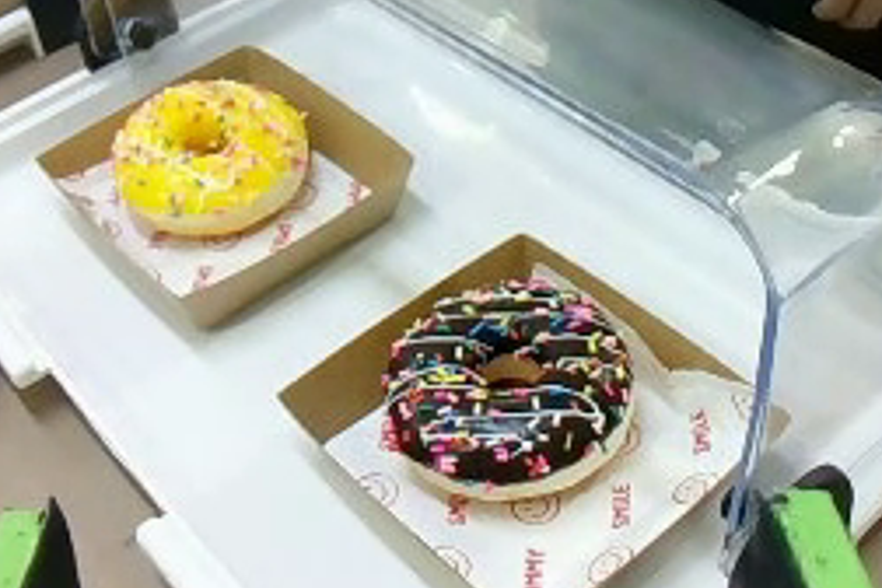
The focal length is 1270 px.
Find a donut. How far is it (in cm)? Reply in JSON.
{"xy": [505, 383], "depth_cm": 45.6}
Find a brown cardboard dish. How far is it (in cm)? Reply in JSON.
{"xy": [341, 138], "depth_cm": 60.3}
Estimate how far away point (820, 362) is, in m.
0.37
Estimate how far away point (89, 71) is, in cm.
66.1
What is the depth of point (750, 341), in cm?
51.1
